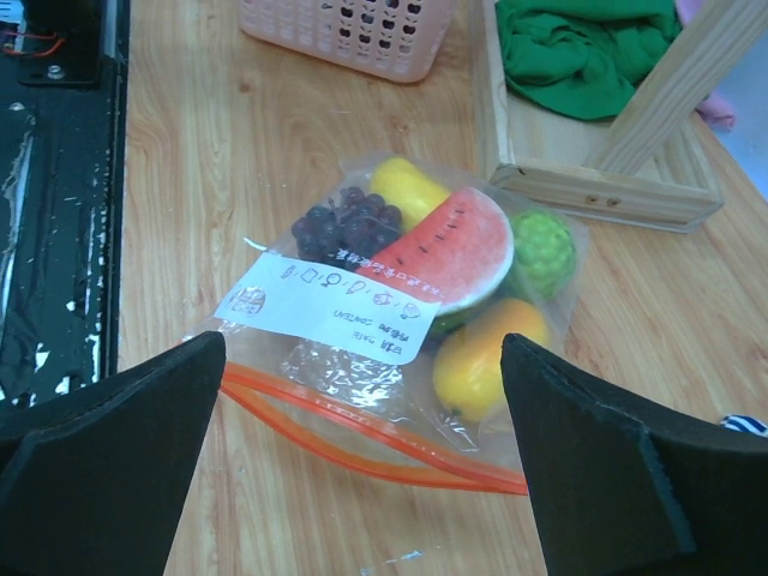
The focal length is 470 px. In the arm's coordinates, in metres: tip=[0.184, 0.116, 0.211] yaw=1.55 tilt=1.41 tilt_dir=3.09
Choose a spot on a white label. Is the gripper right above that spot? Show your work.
White label: pixel (327, 305)
Going straight down, the gripper lands at: (316, 454)
Gap right in the picture ≈ -0.004 m
Gap up in the picture ≈ 0.074 m
Picture right, in the arm's axes = (cos(yaw), sin(yaw)) = (cos(1.55), sin(1.55)) = (0.021, 1.000)
Picture up, in the arm's axes = (-sin(yaw), cos(yaw)) = (-1.000, 0.021)
Move = gap right × picture right + gap up × picture up = -0.004 × (0.021, 1.000) + 0.074 × (-1.000, 0.021) = (-0.074, -0.002) m
New position = tip + move = (0.184, 0.116) + (-0.074, -0.002) = (0.110, 0.114) m
Length of the move = √((-0.074)² + (-0.002)²) = 0.074 m
Lined up (within 0.02 m)? 0.074 ≥ 0.02, so no
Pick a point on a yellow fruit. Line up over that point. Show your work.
Yellow fruit: pixel (468, 360)
Going straight down, the gripper lands at: (316, 454)
Gap right in the picture ≈ 0.097 m
Gap up in the picture ≈ 0.060 m
Picture right, in the arm's axes = (cos(yaw), sin(yaw)) = (cos(1.55), sin(1.55)) = (0.021, 1.000)
Picture up, in the arm's axes = (-sin(yaw), cos(yaw)) = (-1.000, 0.021)
Move = gap right × picture right + gap up × picture up = 0.097 × (0.021, 1.000) + 0.060 × (-1.000, 0.021) = (-0.058, 0.098) m
New position = tip + move = (0.184, 0.116) + (-0.058, 0.098) = (0.126, 0.214) m
Length of the move = √((-0.058)² + 0.098²) = 0.114 m
Lined up before moving (within 0.02 m)? 0.114 ≥ 0.02, so no
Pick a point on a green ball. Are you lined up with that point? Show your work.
Green ball: pixel (543, 270)
Going straight down, the gripper lands at: (316, 454)
Gap right in the picture ≈ 0.161 m
Gap up in the picture ≈ 0.135 m
Picture right, in the arm's axes = (cos(yaw), sin(yaw)) = (cos(1.55), sin(1.55)) = (0.021, 1.000)
Picture up, in the arm's axes = (-sin(yaw), cos(yaw)) = (-1.000, 0.021)
Move = gap right × picture right + gap up × picture up = 0.161 × (0.021, 1.000) + 0.135 × (-1.000, 0.021) = (-0.132, 0.164) m
New position = tip + move = (0.184, 0.116) + (-0.132, 0.164) = (0.052, 0.280) m
Length of the move = √((-0.132)² + 0.164²) = 0.211 m
Lined up (within 0.02 m)? 0.211 ≥ 0.02, so no
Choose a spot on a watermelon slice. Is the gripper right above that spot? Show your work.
Watermelon slice: pixel (451, 261)
Going straight down, the gripper lands at: (316, 454)
Gap right in the picture ≈ 0.080 m
Gap up in the picture ≈ 0.120 m
Picture right, in the arm's axes = (cos(yaw), sin(yaw)) = (cos(1.55), sin(1.55)) = (0.021, 1.000)
Picture up, in the arm's axes = (-sin(yaw), cos(yaw)) = (-1.000, 0.021)
Move = gap right × picture right + gap up × picture up = 0.080 × (0.021, 1.000) + 0.120 × (-1.000, 0.021) = (-0.118, 0.083) m
New position = tip + move = (0.184, 0.116) + (-0.118, 0.083) = (0.066, 0.199) m
Length of the move = √((-0.118)² + 0.083²) = 0.144 m
Lined up (within 0.02 m)? 0.144 ≥ 0.02, so no
